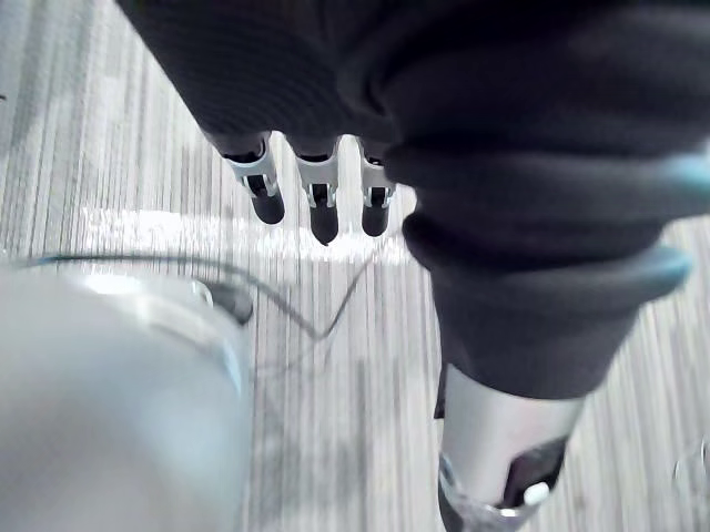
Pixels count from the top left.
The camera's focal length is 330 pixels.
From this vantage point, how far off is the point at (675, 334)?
92 centimeters from the camera.
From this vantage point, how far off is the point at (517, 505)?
9 centimeters from the camera.
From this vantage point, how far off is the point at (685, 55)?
3 centimeters from the camera.
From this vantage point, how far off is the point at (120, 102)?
50 centimeters from the camera.
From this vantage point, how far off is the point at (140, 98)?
51 centimeters from the camera.
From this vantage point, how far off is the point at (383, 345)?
59 centimeters from the camera.
